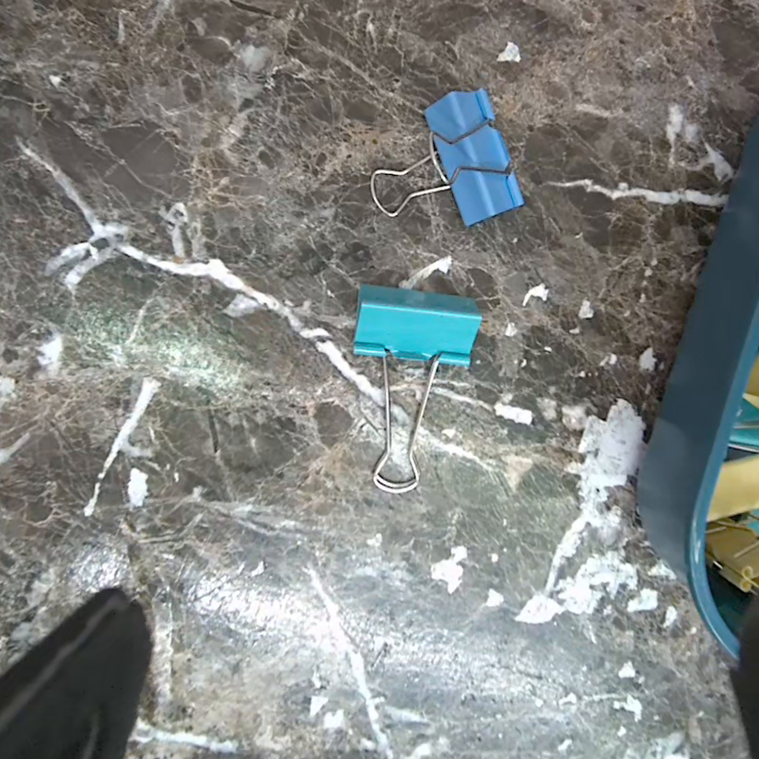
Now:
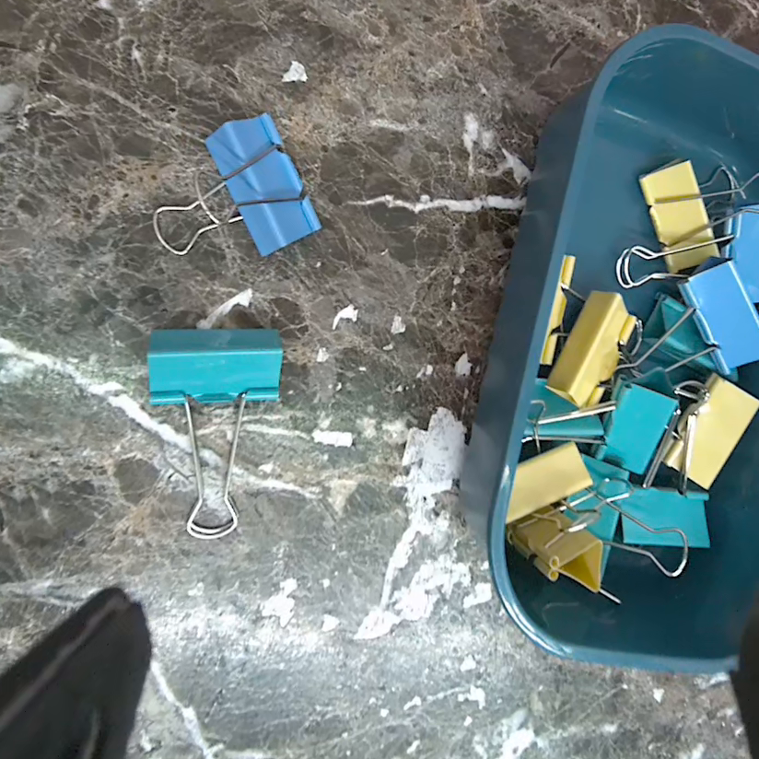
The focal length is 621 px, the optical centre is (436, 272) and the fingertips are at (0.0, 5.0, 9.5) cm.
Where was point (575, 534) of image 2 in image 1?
out of view
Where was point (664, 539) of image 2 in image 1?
out of view
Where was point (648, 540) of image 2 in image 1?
out of view
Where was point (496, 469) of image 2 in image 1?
[695, 466]
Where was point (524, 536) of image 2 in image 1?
[710, 543]
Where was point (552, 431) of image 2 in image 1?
[744, 439]
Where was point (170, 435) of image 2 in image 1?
[366, 386]
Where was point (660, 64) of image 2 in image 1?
out of view
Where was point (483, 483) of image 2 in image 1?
[671, 480]
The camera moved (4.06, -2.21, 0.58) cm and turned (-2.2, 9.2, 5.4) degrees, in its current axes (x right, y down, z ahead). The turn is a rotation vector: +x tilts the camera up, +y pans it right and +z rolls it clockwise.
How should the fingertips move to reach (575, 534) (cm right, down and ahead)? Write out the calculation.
Same point in image 1: out of view, so can't triangulate
Depth ≈ 26.9 cm
Right of the camera ≈ 6.1 cm
Down from the camera ≈ 10.6 cm
Offset = (right, down, depth) − fingertips = (6.1, 10.6, 26.9) − (0.0, 5.0, 9.5) = (6.1, 5.6, 17.4) cm
Would the fingertips close on that exact spot? no
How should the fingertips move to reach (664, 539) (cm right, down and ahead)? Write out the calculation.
Same point in image 1: out of view, so can't triangulate
Depth ≈ 30.7 cm
Right of the camera ≈ 11.3 cm
Down from the camera ≈ 12.4 cm
Offset = (right, down, depth) − fingertips = (11.3, 12.4, 30.7) − (0.0, 5.0, 9.5) = (11.3, 7.4, 21.2) cm
Would the fingertips close on that exact spot? no
